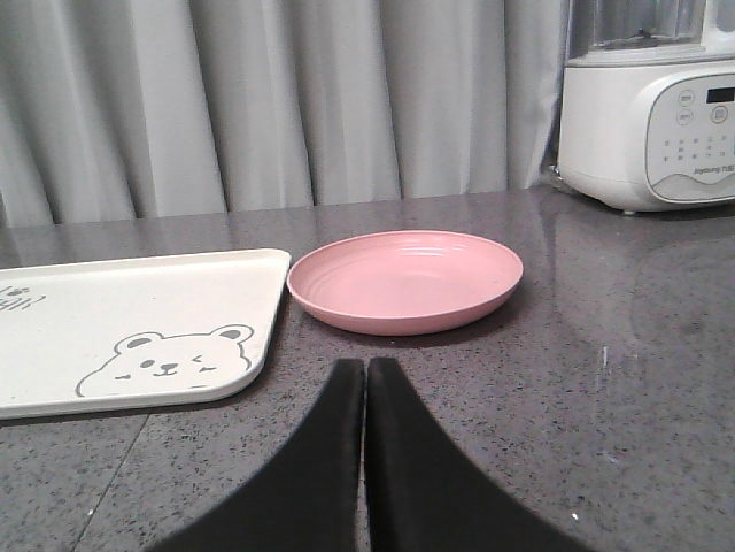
How big is the sideways gap from the hand to the pink plate at (409, 282), and which way (centimeters)? Answer in a sentence.
Taken left-right from the claw, the pink plate at (409, 282) is located 4.2 centimetres right.
gripper has to go left to reach the cream-white rectangular tray at (159, 330)? Yes or no?
yes
Along the line the hand is pointing, how far ahead of the fingertips does the pink plate at (409, 282) lie (centimeters)? Answer in a sentence.
Along the tool axis, the pink plate at (409, 282) sits beyond the tool tip by 36.7 centimetres.
